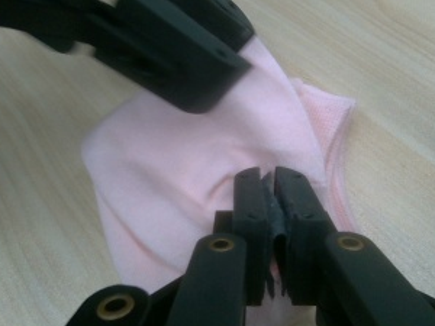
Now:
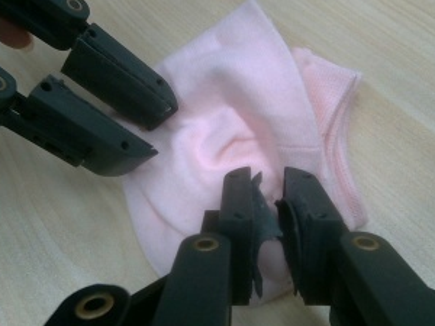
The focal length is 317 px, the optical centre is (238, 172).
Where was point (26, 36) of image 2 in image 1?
moved
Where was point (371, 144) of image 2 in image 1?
[375, 182]
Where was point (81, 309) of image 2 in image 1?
on the gripper
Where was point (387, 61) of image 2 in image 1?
[389, 92]
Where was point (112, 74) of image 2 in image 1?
moved
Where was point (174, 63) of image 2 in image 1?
hidden
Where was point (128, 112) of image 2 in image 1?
moved
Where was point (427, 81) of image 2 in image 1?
[430, 113]
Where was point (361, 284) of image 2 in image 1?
on the gripper
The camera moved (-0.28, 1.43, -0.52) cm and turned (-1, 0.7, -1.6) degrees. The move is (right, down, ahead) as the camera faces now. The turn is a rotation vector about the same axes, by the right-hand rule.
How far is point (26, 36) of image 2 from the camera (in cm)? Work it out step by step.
In image 1: it moved, so can't triangulate
Depth ≈ 11.9 cm
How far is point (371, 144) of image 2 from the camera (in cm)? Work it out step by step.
In image 1: (375, 182)
Lens distortion: small
Without the rotation = (375, 182) rotated by (1, -0.7, 1.6) degrees = (370, 180)
Disparity in y = 180 - 144 = 36 px
Pixels from centre = 180 - 172 = 8 px
Depth = (focal length × move down - pixels from centre × move ahead) / disparity = (317 × 1.43 - 8 × (-0.52)) / 36 = (453.31 - (-4.16)) / 36 = 457.47 / 36 = 12.7 cm
